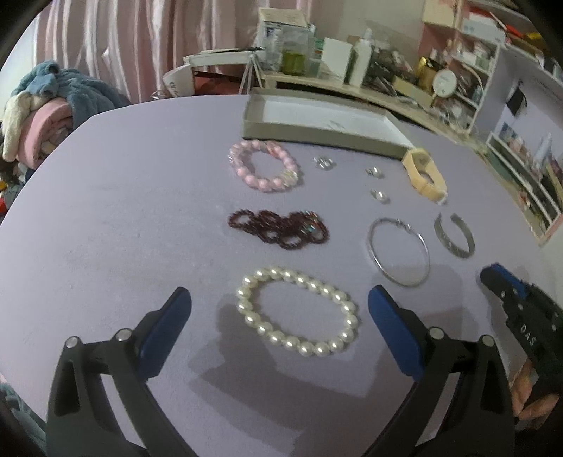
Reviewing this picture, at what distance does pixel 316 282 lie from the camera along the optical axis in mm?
143

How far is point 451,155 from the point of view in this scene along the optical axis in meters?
0.38

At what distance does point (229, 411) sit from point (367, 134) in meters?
0.40

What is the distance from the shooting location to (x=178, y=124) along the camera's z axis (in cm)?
28.4

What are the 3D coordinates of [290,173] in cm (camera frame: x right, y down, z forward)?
(1.0, -5.8, 21.6)

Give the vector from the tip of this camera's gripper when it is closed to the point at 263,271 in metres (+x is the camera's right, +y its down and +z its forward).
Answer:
(-0.012, -0.007, 0.014)

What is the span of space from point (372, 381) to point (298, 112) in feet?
1.29

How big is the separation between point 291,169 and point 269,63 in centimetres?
66.0

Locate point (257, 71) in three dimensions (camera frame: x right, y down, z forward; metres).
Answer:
(-0.073, -0.506, 0.554)

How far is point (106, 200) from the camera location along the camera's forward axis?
17.3 cm

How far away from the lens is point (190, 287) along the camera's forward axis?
134mm

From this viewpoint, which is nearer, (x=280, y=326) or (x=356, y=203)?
(x=280, y=326)

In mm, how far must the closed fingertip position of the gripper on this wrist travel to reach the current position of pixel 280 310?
17

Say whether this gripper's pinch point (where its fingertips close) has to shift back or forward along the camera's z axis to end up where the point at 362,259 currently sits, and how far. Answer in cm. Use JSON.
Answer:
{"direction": "forward", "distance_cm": 3.4}

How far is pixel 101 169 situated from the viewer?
0.669 feet

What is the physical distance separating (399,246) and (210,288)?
0.16m

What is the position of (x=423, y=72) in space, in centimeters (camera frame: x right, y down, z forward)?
(78.4, -86.2, 74.5)

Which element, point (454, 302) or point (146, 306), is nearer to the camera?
point (146, 306)

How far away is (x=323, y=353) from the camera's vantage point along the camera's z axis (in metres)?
0.11

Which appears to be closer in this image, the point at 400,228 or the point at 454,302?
the point at 454,302

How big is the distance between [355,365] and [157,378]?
0.403ft

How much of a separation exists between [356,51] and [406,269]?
0.89 meters

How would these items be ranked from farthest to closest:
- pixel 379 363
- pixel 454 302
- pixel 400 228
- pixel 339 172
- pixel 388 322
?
pixel 339 172 > pixel 400 228 > pixel 454 302 > pixel 379 363 > pixel 388 322

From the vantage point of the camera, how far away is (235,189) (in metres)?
0.20

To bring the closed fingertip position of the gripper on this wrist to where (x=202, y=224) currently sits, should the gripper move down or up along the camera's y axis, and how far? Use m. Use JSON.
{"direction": "up", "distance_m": 0.039}

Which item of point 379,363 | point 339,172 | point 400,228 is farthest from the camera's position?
point 339,172

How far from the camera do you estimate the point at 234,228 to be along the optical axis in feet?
0.56
